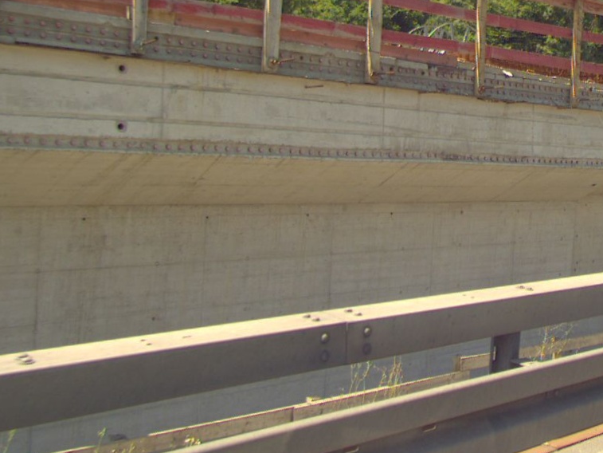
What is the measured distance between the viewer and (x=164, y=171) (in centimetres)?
823

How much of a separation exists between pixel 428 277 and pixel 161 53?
5205mm

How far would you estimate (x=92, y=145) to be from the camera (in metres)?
7.41

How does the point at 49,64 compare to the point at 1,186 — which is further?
the point at 1,186

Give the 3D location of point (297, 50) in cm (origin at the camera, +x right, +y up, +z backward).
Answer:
(-3, 181, -850)

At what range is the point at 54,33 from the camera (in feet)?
23.5

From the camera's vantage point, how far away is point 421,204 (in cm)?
1098

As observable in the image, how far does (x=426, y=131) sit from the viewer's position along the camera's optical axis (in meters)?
9.58

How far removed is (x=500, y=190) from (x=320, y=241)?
10.2 feet

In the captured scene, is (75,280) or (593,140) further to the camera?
(593,140)

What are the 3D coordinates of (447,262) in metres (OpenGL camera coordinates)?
(2.10, -0.52, -11.30)

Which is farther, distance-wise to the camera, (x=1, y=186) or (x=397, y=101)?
(x=397, y=101)

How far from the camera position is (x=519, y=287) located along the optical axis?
12259mm

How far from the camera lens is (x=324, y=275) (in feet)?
33.4

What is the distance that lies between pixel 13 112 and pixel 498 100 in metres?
5.97

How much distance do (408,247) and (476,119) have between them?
1.99 meters

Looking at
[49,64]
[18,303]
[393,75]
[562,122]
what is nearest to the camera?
[49,64]

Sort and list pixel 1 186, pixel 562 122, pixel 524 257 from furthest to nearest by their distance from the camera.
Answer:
1. pixel 524 257
2. pixel 562 122
3. pixel 1 186

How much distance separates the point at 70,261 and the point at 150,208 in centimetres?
95

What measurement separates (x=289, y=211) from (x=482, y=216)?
335 centimetres

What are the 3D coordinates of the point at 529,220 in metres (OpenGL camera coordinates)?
(3.62, 0.06, -12.24)

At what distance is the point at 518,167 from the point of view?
10757 mm

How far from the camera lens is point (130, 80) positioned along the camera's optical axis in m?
7.56
